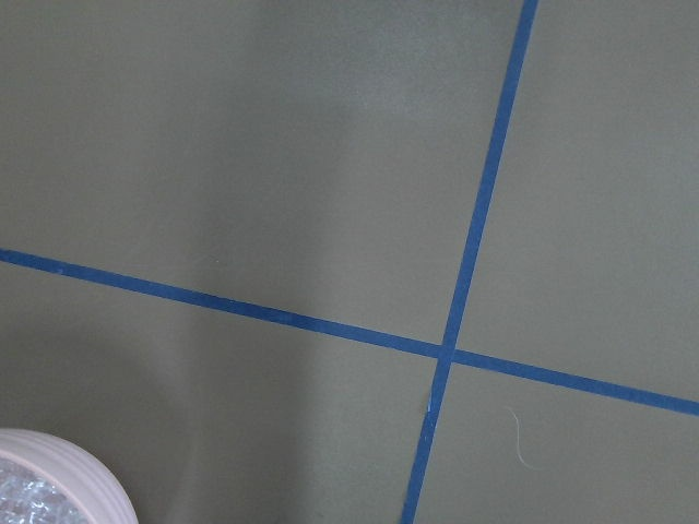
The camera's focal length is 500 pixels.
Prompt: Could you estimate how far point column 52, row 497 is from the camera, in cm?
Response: 34.1

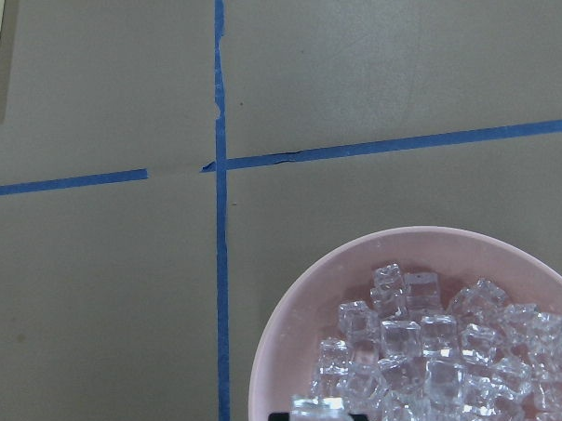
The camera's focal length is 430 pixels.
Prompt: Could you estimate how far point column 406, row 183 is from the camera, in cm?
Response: 35.7

